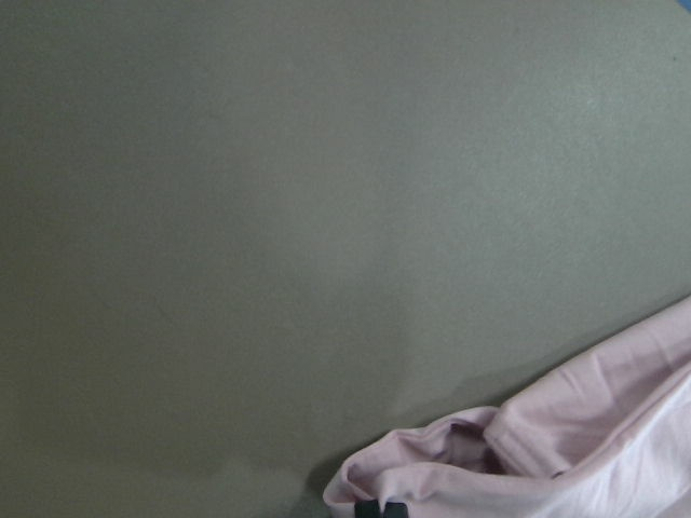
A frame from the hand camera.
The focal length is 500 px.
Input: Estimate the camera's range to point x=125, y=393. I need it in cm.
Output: 15.8 cm
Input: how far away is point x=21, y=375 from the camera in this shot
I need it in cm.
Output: 15.1 cm
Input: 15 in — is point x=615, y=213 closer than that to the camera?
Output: yep
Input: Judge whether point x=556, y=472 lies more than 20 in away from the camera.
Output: nope
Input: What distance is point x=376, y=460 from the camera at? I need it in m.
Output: 0.173 m
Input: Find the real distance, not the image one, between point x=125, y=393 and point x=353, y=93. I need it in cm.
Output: 12.7 cm
